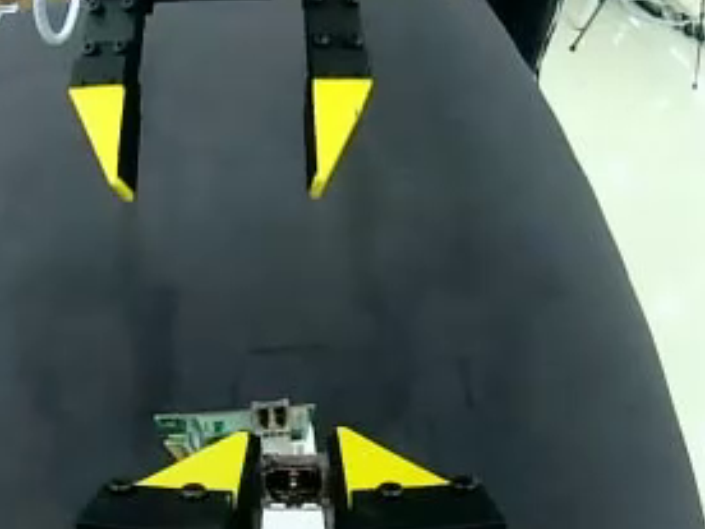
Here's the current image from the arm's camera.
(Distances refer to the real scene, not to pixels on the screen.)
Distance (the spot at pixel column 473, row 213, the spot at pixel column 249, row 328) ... 21.3 centimetres
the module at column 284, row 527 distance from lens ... 31.0 centimetres
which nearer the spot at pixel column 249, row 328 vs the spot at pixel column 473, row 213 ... the spot at pixel column 249, row 328
